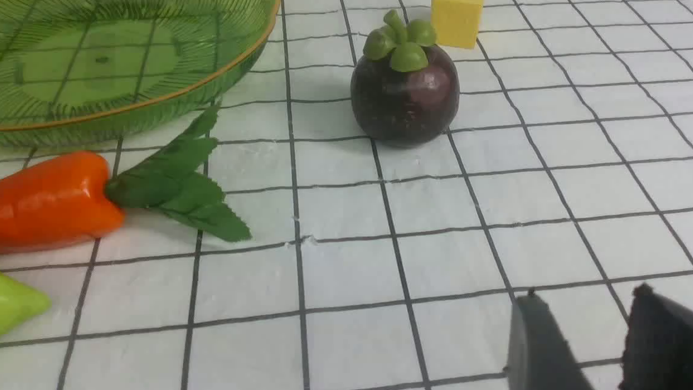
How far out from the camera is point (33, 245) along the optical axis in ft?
0.841

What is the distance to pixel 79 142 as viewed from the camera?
1.033ft

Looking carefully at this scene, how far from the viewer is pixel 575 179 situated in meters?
0.295

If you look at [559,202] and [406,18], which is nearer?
[559,202]

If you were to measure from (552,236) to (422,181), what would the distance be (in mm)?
73

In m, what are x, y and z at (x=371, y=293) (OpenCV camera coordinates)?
(0.011, 0.044, 0.246)

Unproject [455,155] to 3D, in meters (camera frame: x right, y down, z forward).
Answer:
(0.062, -0.023, 0.311)

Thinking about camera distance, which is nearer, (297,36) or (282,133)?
(282,133)

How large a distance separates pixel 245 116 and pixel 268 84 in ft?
0.117

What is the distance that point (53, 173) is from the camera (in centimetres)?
25.4

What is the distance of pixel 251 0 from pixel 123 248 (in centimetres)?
21.9

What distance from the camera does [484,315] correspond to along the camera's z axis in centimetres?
23.7

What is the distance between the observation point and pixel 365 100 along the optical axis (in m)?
0.294

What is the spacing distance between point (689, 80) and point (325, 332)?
0.300m

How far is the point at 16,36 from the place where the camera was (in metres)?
0.410

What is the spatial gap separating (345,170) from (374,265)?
0.223 feet

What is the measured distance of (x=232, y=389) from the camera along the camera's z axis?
0.217m

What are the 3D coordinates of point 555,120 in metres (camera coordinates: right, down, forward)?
(0.128, -0.046, 0.333)

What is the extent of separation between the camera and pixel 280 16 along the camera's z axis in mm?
429

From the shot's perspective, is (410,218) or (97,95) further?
(97,95)

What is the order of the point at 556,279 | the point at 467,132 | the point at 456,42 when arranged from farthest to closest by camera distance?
1. the point at 456,42
2. the point at 467,132
3. the point at 556,279

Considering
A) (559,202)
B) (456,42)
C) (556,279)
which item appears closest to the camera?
(556,279)

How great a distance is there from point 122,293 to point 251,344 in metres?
0.066
